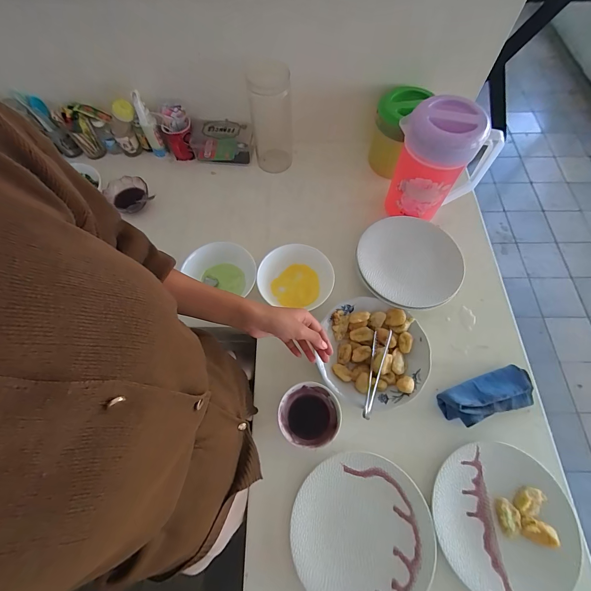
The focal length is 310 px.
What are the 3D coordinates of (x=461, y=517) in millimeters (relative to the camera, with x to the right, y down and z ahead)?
(251, 336, 463)

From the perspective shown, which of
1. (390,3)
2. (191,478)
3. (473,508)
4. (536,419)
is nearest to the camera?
(191,478)

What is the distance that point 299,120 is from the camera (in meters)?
0.692

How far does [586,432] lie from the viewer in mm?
1273

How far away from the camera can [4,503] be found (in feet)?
0.532

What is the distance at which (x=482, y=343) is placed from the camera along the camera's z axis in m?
0.587

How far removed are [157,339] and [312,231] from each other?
0.522m

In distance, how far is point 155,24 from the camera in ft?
1.986

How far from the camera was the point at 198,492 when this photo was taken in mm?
353

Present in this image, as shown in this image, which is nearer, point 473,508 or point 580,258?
point 473,508

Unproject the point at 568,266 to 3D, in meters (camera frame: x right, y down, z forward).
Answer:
(1.423, -0.151, 1.596)

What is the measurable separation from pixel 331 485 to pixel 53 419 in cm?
42.4

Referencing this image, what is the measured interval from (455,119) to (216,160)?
1.810 ft

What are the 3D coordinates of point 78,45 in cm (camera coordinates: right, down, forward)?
(-45.1, -51.9, 63.7)

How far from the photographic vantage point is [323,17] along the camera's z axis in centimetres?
61.3

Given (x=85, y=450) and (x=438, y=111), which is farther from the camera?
(x=438, y=111)

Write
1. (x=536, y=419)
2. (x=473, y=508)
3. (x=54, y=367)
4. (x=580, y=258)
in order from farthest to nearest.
(x=580, y=258) > (x=536, y=419) > (x=473, y=508) > (x=54, y=367)

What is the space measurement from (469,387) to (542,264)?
1542 mm

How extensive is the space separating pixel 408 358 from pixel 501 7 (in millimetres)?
671

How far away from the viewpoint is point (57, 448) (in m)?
0.184

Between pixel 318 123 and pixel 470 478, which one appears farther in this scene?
pixel 318 123

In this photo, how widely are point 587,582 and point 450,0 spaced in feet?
3.302

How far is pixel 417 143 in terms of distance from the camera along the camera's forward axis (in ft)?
1.762
